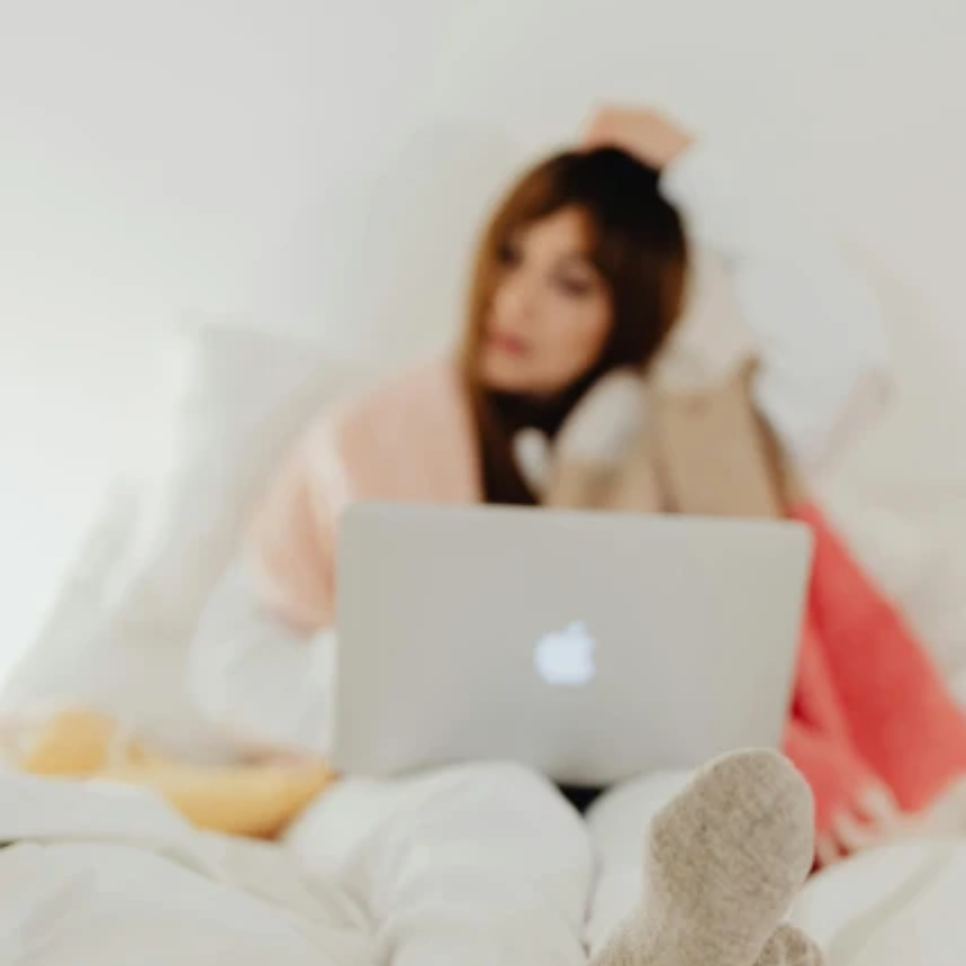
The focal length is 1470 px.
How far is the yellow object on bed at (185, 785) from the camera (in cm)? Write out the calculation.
Edges: (2, 737), (310, 805)
True span ≈ 32.3 cm
Span in the image = √((310 - 2)² + (805 - 737)²) = 315 px
Distance from the camera = focal length · true span / span in the image = 1470 · 32.3 / 315 = 150.7 cm
